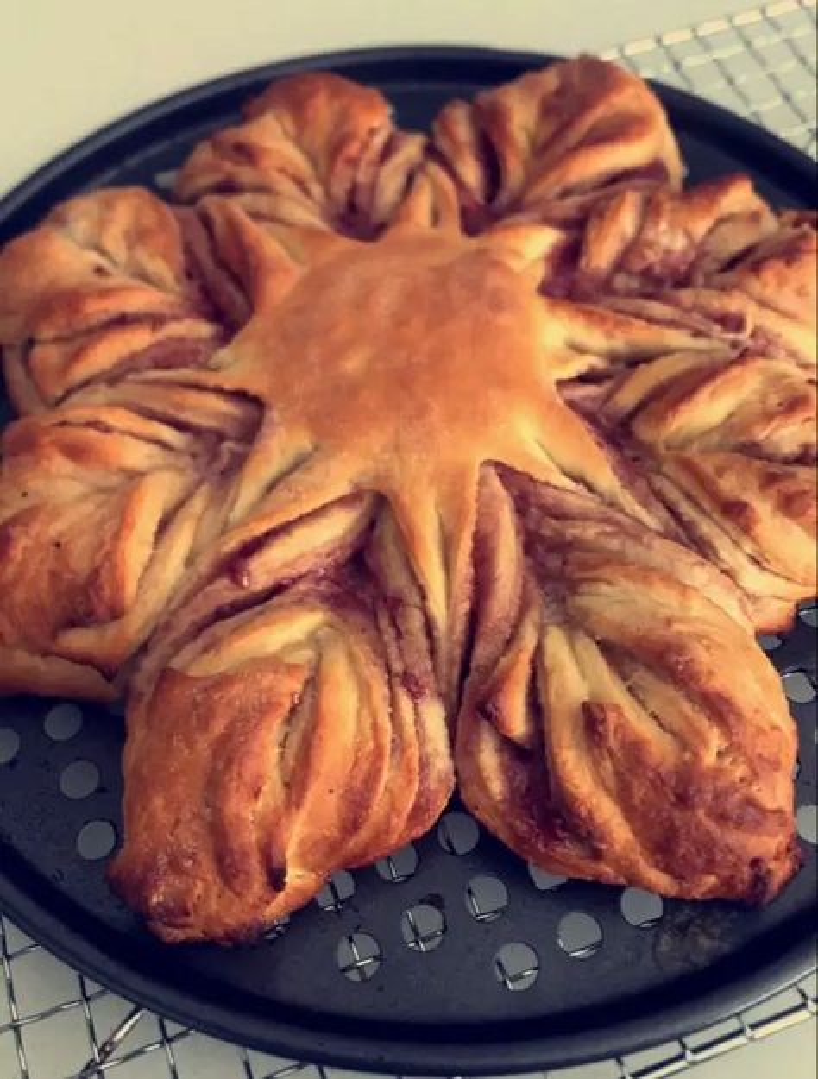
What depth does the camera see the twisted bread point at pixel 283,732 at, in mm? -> 504
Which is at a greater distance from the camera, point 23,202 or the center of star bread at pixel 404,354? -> point 23,202
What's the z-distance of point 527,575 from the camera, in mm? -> 532
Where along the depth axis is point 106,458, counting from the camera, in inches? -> 21
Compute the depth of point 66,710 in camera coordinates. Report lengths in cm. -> 56
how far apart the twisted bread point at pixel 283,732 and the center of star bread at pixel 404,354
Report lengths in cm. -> 11
